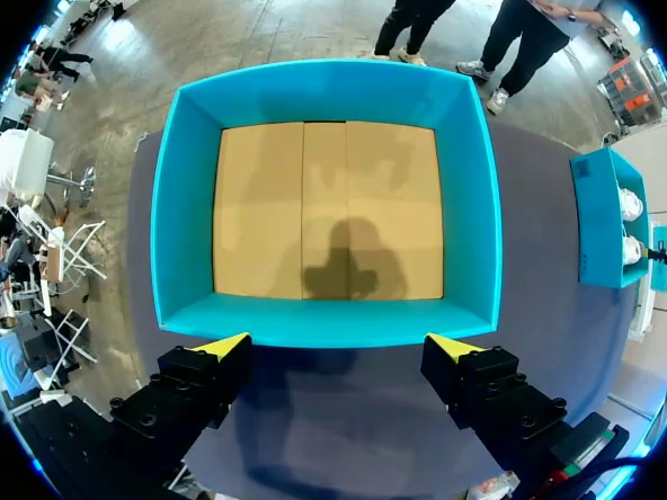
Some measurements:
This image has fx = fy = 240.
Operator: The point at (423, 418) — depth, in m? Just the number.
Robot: 0.343
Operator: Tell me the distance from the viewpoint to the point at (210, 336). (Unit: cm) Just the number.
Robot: 20.6
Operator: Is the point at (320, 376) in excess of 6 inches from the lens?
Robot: Yes.
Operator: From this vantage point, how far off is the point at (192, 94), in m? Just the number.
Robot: 0.223
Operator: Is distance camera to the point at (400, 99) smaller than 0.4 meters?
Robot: Yes.
